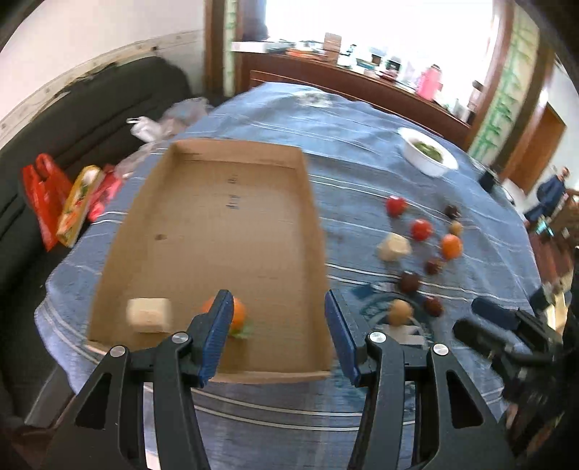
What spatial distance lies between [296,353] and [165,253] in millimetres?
167

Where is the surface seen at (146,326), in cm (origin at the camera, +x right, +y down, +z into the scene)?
(-11.0, 7.5, 15.1)

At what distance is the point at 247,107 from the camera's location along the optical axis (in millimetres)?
440

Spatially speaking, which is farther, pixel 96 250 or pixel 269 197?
pixel 269 197

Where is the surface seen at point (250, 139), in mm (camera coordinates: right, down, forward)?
(-52, -180, 383)

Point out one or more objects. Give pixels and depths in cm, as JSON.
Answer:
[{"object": "blue checked tablecloth", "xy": [344, 137], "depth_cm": 42.7}]

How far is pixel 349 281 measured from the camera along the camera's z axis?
232mm

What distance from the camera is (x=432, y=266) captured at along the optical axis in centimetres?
23.9

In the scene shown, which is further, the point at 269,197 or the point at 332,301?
the point at 269,197

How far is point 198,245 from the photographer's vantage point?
0.232 metres

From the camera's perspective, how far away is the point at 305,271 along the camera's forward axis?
23.1 cm

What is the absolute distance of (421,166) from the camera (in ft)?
1.224

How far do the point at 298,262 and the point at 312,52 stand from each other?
40.64 inches

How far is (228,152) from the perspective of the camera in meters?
0.319

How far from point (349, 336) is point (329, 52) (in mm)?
1184

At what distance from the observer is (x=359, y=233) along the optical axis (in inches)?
10.81

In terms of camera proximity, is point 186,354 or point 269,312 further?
point 269,312

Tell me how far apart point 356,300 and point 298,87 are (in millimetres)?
654
